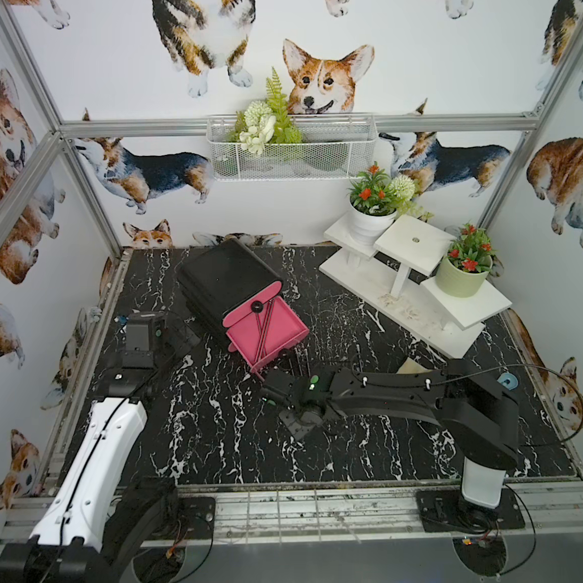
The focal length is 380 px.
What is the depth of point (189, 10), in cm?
77.4
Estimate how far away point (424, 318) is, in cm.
104.3
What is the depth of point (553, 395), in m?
0.95
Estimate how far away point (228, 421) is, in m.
0.88
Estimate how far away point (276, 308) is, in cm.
99.0
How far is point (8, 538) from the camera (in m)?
0.74
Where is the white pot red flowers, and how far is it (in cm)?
(375, 199), 92.1 cm
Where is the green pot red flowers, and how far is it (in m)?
(463, 270), 0.835 m
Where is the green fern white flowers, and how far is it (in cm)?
(259, 124), 81.0 cm
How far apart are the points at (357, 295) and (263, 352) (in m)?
0.36
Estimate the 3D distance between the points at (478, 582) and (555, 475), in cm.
28.9
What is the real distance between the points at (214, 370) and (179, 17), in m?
0.80
